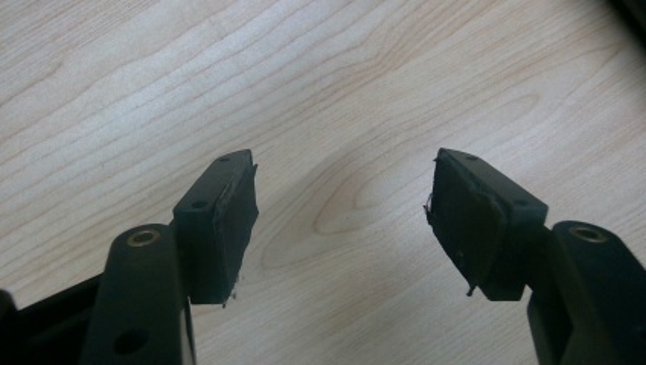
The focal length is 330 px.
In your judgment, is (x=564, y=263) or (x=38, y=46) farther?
(x=38, y=46)

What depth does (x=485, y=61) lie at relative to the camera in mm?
159

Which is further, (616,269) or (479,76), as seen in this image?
(479,76)

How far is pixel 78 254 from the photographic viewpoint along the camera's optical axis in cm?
15.2

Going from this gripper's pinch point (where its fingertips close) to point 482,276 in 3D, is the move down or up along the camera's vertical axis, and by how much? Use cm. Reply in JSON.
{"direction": "down", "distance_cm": 2.8}

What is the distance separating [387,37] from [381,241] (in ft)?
0.319

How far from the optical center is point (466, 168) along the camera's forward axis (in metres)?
0.092

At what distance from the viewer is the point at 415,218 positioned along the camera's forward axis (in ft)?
0.517

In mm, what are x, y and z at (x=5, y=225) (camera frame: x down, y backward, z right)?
(20, -151, -146)

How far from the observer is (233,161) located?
0.327ft

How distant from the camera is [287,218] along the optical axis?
0.510 ft

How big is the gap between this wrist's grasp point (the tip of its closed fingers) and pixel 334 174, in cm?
4.9

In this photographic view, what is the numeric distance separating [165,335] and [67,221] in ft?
0.456

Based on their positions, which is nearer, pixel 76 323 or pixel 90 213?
pixel 76 323

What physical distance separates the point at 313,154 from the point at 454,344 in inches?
4.48

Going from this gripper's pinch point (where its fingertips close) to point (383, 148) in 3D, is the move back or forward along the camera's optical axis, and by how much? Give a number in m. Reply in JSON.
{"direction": "forward", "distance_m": 0.049}

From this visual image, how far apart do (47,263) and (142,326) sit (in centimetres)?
14.1

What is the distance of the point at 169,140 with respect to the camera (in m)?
0.154

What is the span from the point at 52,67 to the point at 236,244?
0.456 ft

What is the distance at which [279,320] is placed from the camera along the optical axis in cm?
15.5

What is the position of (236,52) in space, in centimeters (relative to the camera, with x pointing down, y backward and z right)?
(-6.1, -15.5, -4.1)

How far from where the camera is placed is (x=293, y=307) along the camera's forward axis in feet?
0.510

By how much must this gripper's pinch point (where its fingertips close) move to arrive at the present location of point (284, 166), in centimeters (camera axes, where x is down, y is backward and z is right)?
(-0.3, -4.8, -2.3)

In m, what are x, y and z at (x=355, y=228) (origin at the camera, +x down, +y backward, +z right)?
(0.022, -0.157, 0.015)
